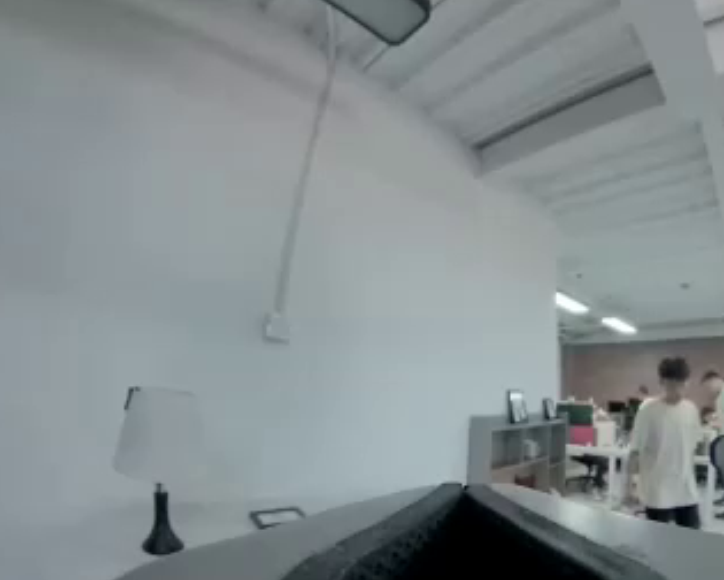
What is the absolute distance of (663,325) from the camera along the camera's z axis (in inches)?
136.85

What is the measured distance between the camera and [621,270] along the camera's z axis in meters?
2.988

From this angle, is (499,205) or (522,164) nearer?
(522,164)

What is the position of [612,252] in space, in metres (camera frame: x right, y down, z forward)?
(2.307, -0.398, 2.699)

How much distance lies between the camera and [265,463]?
1119mm

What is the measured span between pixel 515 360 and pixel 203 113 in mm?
1944

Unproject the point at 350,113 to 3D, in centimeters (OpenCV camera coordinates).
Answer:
(-7.5, -77.7, 149.5)

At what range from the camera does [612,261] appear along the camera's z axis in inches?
113.18

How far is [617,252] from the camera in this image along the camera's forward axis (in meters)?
2.680

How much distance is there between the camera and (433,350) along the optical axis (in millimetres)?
1569

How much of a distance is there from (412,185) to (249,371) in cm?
109.2

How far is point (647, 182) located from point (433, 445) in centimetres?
210.7

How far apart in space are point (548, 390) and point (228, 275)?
2.035 metres

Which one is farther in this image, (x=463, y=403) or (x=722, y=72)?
(x=463, y=403)

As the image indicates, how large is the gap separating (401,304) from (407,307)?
4.0cm

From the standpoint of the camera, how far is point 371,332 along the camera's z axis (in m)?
1.412

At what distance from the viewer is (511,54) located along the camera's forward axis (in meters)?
1.283

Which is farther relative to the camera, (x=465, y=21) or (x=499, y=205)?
(x=499, y=205)

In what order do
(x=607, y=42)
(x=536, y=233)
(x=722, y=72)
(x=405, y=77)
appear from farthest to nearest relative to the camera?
(x=536, y=233) → (x=405, y=77) → (x=607, y=42) → (x=722, y=72)

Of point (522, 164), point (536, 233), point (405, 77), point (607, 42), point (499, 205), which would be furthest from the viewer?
point (536, 233)

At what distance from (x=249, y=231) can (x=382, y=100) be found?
0.940 metres

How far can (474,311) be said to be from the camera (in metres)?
1.753

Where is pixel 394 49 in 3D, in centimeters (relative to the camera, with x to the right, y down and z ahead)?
(9.6, -109.3, 143.4)
